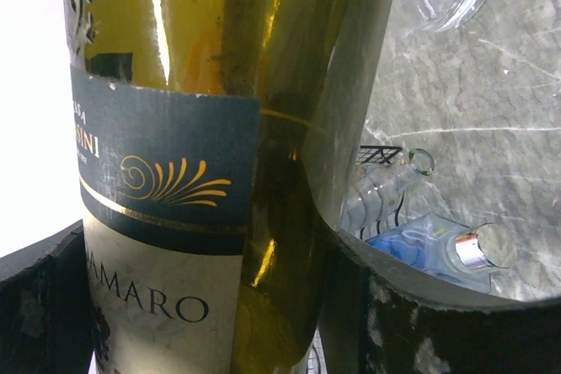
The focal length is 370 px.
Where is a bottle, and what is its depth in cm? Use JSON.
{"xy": [458, 253], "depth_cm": 27.2}
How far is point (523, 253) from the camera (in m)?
0.291
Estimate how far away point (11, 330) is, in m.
0.071
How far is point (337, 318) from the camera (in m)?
0.111
